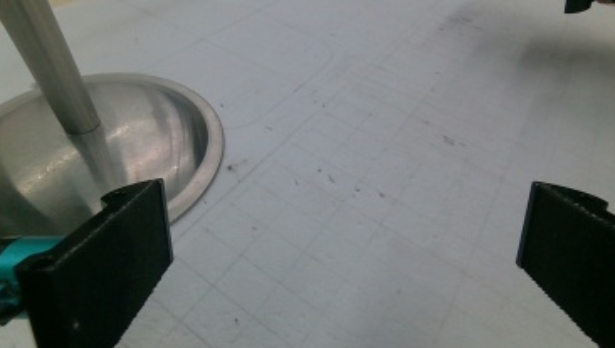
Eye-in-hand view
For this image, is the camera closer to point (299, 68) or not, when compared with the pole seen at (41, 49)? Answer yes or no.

No

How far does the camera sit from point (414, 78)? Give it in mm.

295 millimeters

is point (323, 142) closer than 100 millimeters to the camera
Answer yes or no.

No

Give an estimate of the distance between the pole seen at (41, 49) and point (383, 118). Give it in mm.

198 millimeters

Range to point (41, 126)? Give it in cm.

20.7 centimeters

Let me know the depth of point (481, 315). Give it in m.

0.168 meters

